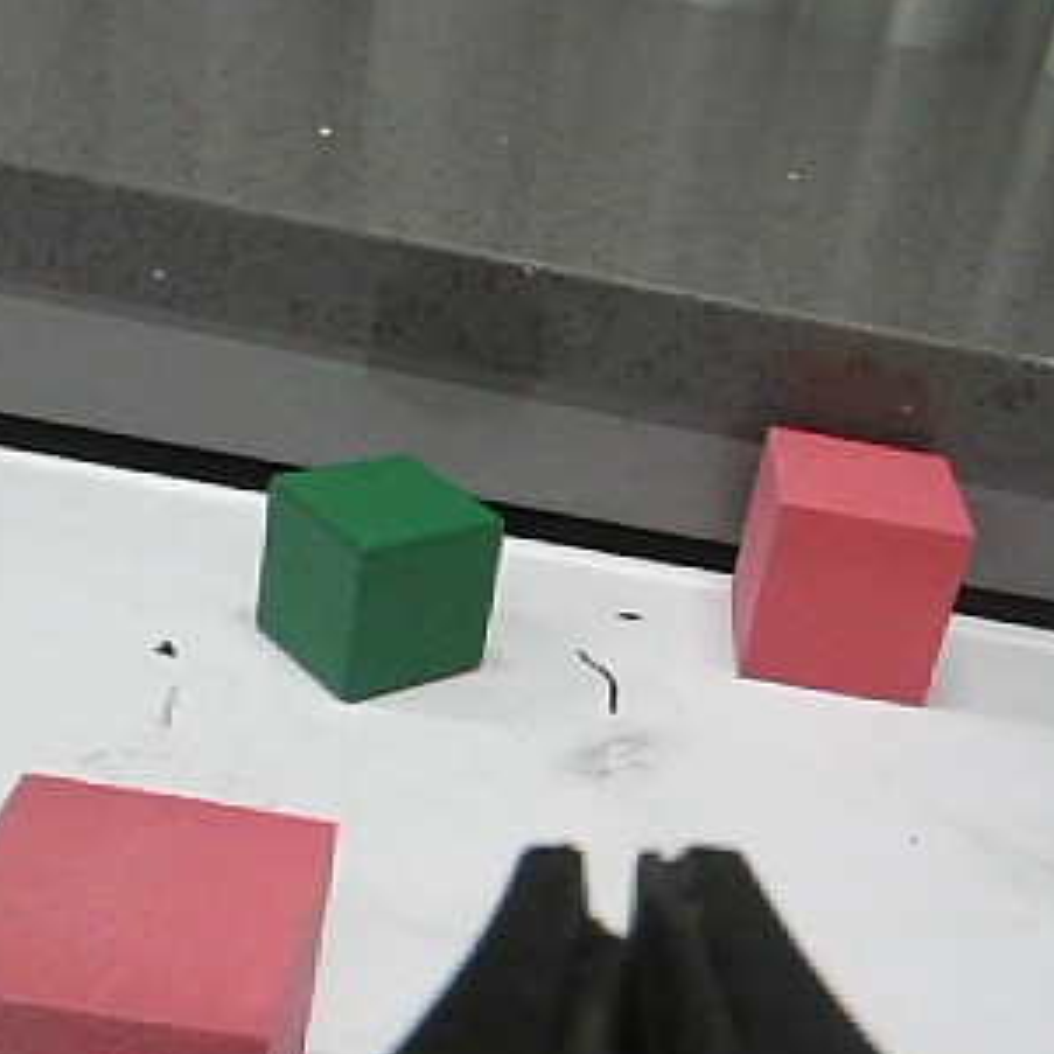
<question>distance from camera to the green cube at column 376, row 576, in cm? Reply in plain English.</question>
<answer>In camera coordinates, the green cube at column 376, row 576 has a depth of 45.6 cm.</answer>
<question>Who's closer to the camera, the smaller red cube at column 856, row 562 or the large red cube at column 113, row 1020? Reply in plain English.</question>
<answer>Between the smaller red cube at column 856, row 562 and the large red cube at column 113, row 1020, the one closer to the camera is the large red cube.</answer>
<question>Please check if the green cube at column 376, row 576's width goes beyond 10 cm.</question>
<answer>Nope.</answer>
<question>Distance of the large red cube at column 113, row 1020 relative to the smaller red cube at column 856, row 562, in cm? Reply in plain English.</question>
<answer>The 3D distance between the smaller red cube at column 856, row 562 and the large red cube at column 113, row 1020 comes to 28.8 cm.</answer>
